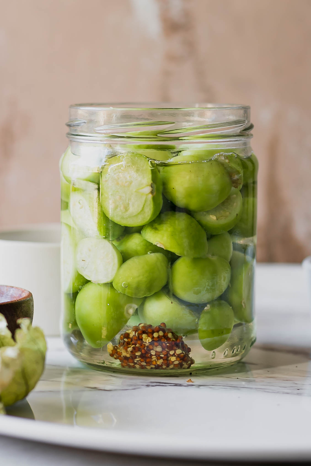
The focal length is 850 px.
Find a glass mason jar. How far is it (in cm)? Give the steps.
Location: (158, 236)
Opposite edges: (158, 372), (162, 104)
Apparent span = sqrt((162 - 158)^2 + (372 - 104)^2) = 268 px
Physical span: about 12.0 cm
Distance = focal length * physical span / apparent span = 850 * 12.0 / 268 = 38.1 cm
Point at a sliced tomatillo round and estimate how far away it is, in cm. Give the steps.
Location: (131, 190)
Opposite edges: (124, 154), (137, 225)
Apparent span = sqrt((137 - 124)^2 + (225 - 154)^2) = 72 px
Physical span: about 3.2 cm
Distance = focal length * physical span / apparent span = 850 * 3.2 / 72 = 37.8 cm
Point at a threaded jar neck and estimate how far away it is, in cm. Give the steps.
Location: (158, 122)
Opposite edges: (66, 124), (252, 125)
Apparent span = sqrt((252 - 66)^2 + (125 - 124)^2) = 186 px
Physical span: about 8.5 cm
Distance = focal length * physical span / apparent span = 850 * 8.5 / 186 = 38.8 cm
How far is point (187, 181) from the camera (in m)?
0.37
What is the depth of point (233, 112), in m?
0.39
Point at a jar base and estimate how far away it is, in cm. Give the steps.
Location: (197, 353)
Opposite edges: (75, 357), (249, 350)
Apparent span = sqrt((249 - 75)^2 + (357 - 350)^2) = 174 px
Physical span: about 8.0 cm
Distance = focal length * physical span / apparent span = 850 * 8.0 / 174 = 39.1 cm
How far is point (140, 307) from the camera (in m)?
0.38
